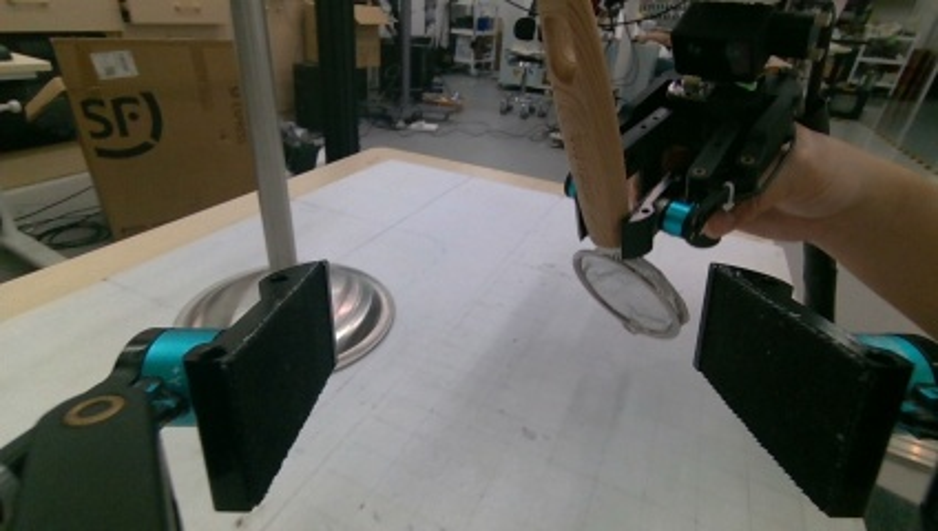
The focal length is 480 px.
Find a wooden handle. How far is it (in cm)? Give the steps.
Location: (580, 82)
Opposite edges: (561, 127), (616, 117)
Span in pixels = sqrt((616 - 561)**2 + (127 - 117)**2) = 56 px
Real span ~ 2.0 cm
Depth = focal length * real span / span in pixels = 480 * 2.0 / 56 = 17.1 cm
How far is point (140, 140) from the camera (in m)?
1.612
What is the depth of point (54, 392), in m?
0.269
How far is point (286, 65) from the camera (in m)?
3.097
